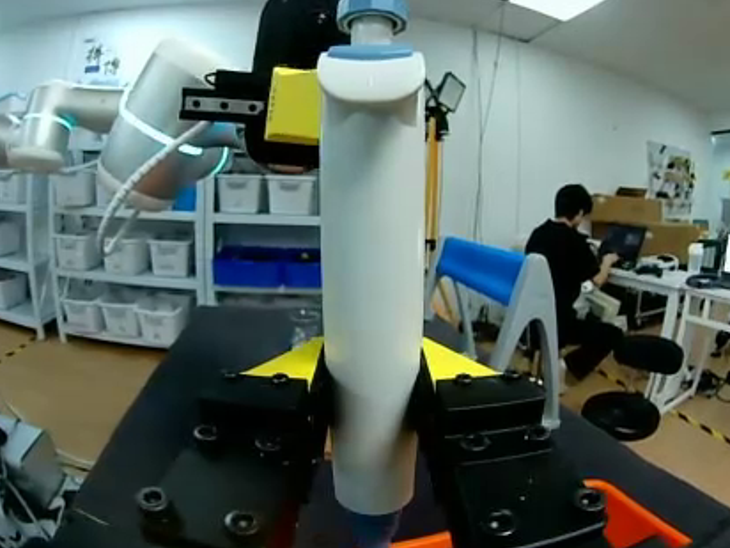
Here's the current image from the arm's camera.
Input: am i right that the white pipette at x=374, y=270 is further from camera than pixel x=61, y=284
Output: No
Input: At what distance from the camera does pixel x=273, y=302 appear? Use a full sentence.
Output: The distance from the camera to pixel x=273, y=302 is 2.47 m.
Input: Depth estimate for pixel x=142, y=41, please. Use a full sentence.
Output: The distance between the lens and pixel x=142, y=41 is 2.15 m.
Input: Does pixel x=397, y=240 appear closer to the camera than pixel x=264, y=344 in this picture?
Output: Yes
Input: Find the distance between pixel x=640, y=13 and the camera. Use a full sentence.
Output: The distance between the camera and pixel x=640, y=13 comes out to 1.76 m.
Input: distance camera pixel x=465, y=149
Use a full sentence.
Output: Pixel x=465, y=149 sits 2.83 m from the camera.
Input: How far is it from pixel x=640, y=13 over to pixel x=264, y=344? Use a full sentence.
Output: The segment joining pixel x=640, y=13 and pixel x=264, y=344 has a length of 3.29 m.
